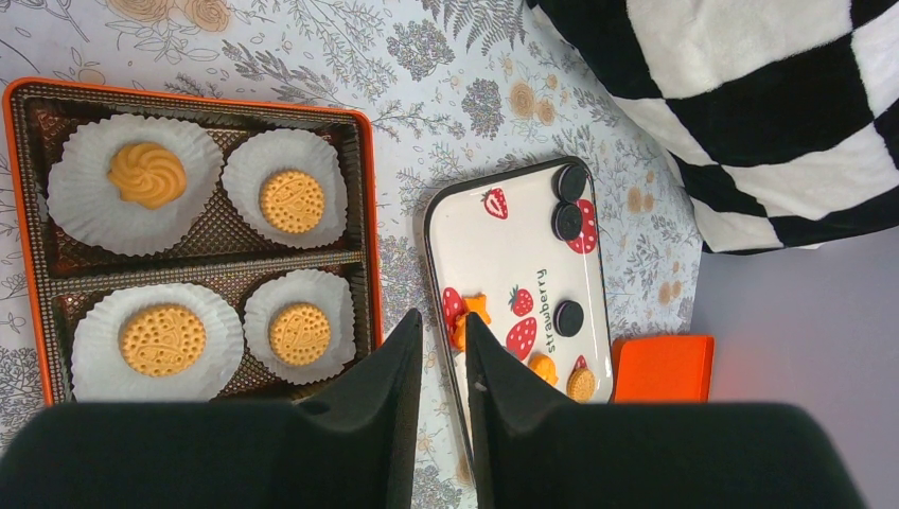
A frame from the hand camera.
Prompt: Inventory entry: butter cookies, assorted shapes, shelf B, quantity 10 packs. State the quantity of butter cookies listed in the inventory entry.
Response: The entry lists 10 packs of butter cookies.

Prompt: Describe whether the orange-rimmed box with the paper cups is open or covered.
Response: The box is open, with its contents exposed.

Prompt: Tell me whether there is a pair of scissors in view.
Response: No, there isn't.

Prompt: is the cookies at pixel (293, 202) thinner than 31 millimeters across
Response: Nope

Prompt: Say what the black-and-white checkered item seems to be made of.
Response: It seems to be made of soft, plush fabric.

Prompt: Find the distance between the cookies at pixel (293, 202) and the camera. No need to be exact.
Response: ~343 millimeters

